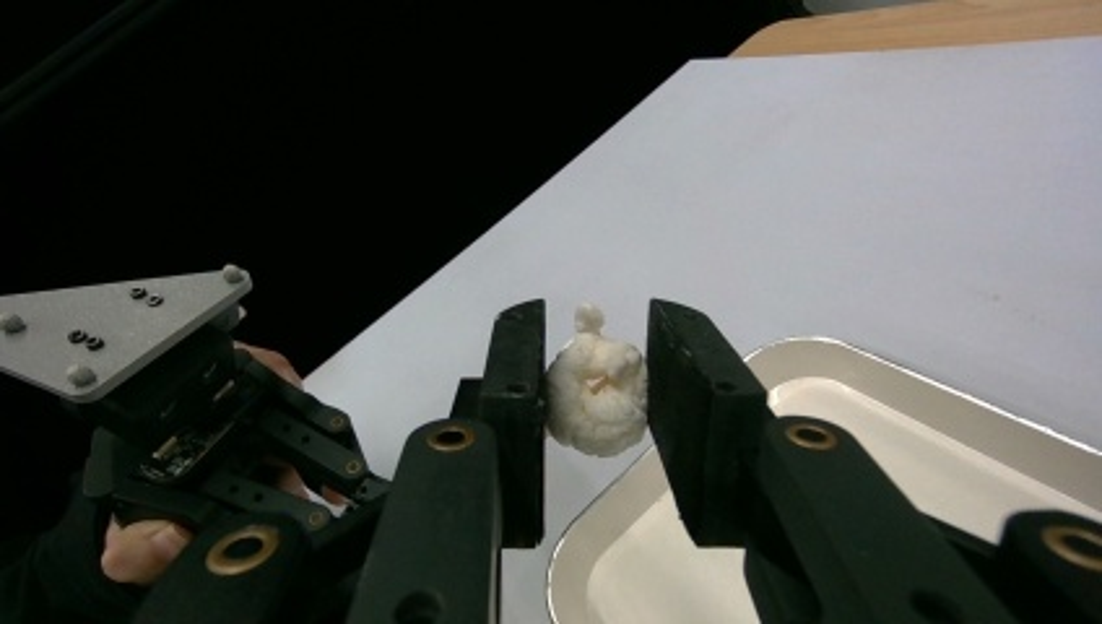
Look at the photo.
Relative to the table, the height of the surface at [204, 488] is 110 mm.
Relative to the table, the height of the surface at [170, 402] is 140 mm.
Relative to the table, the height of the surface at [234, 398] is 121 mm.
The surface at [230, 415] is 118 mm above the table.
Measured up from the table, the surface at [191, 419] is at 128 mm.
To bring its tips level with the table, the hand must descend 124 mm.
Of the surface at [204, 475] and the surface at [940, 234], the surface at [204, 475] is higher.
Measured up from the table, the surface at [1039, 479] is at 0 mm.
